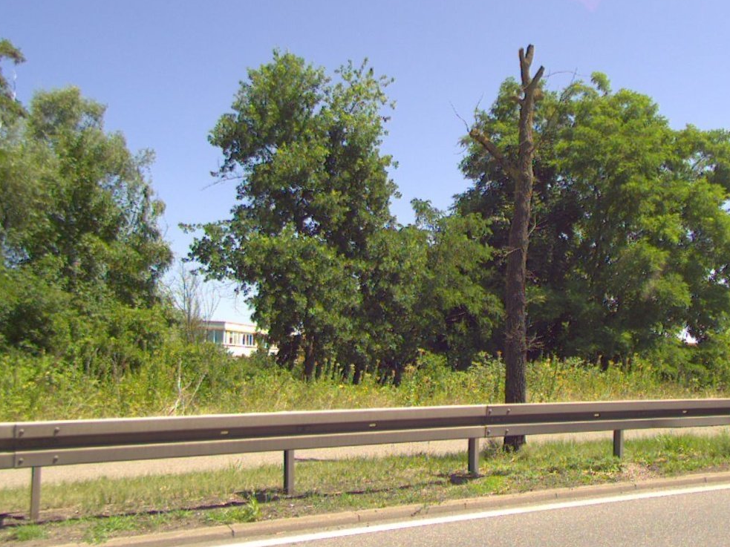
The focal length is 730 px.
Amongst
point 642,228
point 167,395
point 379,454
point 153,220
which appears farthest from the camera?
point 153,220

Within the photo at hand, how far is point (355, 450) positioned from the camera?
909cm

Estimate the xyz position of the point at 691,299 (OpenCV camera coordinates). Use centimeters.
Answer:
(1109, 85, 2447)

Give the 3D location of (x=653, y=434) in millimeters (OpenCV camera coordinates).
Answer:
(3806, 2035, 9353)

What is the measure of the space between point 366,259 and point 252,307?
3.59m

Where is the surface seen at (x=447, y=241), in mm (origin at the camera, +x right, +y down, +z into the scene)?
(2680, -969, 23710)

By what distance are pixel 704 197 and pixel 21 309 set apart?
21.3m

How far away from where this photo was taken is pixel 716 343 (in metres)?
24.1

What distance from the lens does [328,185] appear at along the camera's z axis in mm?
21217

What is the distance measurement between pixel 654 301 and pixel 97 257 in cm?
1936

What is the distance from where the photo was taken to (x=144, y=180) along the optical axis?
28724 mm

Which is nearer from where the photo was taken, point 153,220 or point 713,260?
point 713,260

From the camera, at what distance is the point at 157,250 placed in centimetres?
2777

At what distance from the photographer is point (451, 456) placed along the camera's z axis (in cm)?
775

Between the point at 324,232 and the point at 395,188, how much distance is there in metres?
3.74

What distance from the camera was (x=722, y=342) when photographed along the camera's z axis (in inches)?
905

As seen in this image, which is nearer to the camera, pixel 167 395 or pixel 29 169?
pixel 167 395

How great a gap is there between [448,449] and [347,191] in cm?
1384

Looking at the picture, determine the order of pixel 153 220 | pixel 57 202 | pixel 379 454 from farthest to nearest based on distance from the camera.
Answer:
pixel 153 220, pixel 57 202, pixel 379 454

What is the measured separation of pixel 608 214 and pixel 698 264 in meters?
3.43

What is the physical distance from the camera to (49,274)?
2184 cm

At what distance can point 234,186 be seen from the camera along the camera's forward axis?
23.2 meters

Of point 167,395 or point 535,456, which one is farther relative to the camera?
point 167,395
